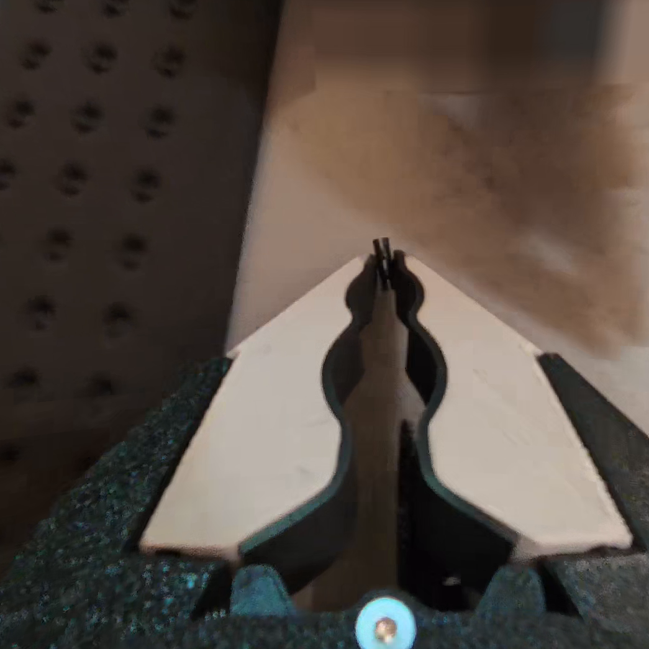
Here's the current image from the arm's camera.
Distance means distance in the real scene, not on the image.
A straight line from the spot at pixel (38, 540) to the spot at pixel (112, 208) would be 0.115 m long.
A straight line from the spot at pixel (14, 18) to the spot at pixel (263, 310) would be 0.131 m long.
A straight line from the spot at pixel (55, 525) to the spot at pixel (150, 336) would be 0.087 m long.
Of the spot at pixel (38, 540) and the spot at pixel (112, 208), the one in front from the camera's view is the spot at pixel (38, 540).
